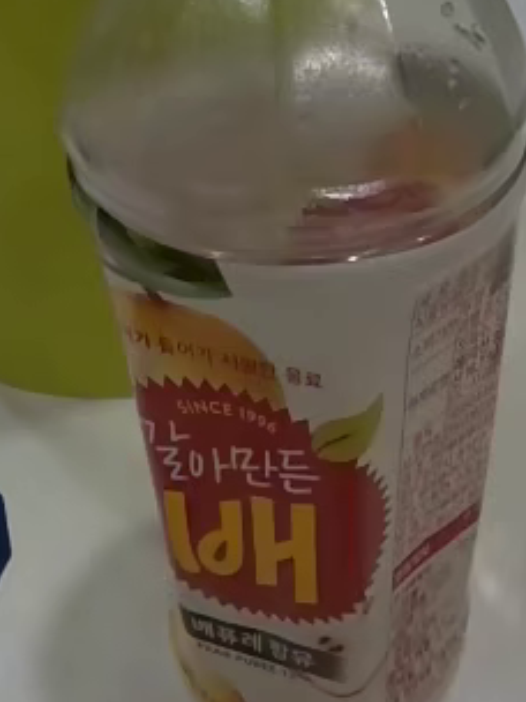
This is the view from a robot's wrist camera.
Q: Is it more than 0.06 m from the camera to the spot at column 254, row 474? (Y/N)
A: Y.
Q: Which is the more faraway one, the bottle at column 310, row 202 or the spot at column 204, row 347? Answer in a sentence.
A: Seen from the camera, of the bottle at column 310, row 202 and the spot at column 204, row 347 the further one is the spot at column 204, row 347.
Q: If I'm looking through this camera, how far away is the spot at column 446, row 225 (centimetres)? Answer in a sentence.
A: The camera sees the spot at column 446, row 225 at a depth of 11.3 cm.
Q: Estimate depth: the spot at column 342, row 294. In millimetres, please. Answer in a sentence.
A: The spot at column 342, row 294 has a depth from the camera of 114 mm.
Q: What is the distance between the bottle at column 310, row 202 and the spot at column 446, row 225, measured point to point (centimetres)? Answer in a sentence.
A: In the real scene, the bottle at column 310, row 202 and the spot at column 446, row 225 are separated by 1.9 cm, point to point.
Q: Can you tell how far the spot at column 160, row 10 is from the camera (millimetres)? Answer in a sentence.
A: From the viewpoint of this photo, the spot at column 160, row 10 is 105 mm away.
